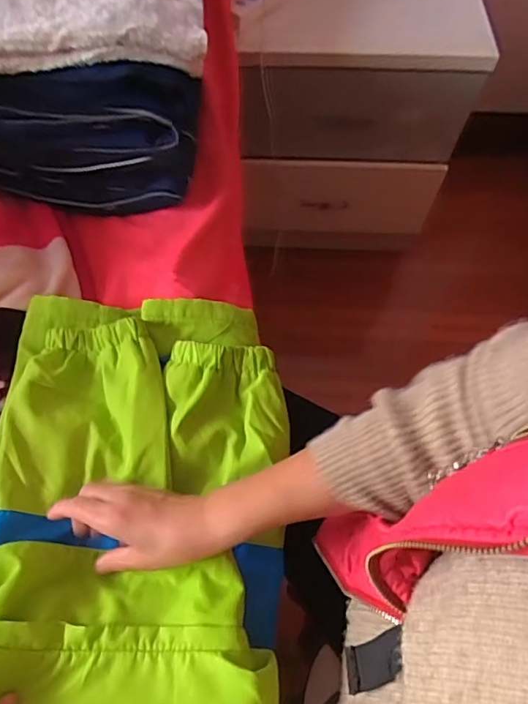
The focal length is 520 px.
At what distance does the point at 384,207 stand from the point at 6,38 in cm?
91.1

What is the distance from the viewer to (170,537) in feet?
1.229

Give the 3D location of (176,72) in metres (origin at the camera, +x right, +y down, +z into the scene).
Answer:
(-0.102, -0.303, 0.637)

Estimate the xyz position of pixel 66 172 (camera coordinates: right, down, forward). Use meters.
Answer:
(-0.256, -0.226, 0.696)

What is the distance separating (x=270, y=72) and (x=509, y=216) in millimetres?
806

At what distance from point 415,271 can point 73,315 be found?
43.24 inches

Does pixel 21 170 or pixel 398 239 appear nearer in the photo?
pixel 21 170

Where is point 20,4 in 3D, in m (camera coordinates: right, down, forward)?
(-0.271, -0.374, 0.619)

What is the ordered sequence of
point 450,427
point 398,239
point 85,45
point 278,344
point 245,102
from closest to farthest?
point 450,427, point 85,45, point 245,102, point 278,344, point 398,239

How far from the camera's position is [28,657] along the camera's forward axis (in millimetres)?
352

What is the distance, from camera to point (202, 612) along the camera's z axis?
0.380 metres

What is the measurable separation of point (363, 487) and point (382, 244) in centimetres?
120.3

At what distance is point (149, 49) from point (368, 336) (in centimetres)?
90.3

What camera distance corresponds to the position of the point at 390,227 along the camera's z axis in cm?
137.7

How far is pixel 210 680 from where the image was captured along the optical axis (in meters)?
0.344

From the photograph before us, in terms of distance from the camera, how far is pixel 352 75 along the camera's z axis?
109.6 cm

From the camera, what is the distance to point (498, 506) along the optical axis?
0.190m

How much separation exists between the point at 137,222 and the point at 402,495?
50.3cm

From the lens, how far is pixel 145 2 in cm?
63.4

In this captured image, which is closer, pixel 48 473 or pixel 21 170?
pixel 48 473

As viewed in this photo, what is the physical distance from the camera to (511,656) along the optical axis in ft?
0.624

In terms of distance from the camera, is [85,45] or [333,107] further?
[333,107]

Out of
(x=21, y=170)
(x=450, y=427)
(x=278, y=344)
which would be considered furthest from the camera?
(x=278, y=344)
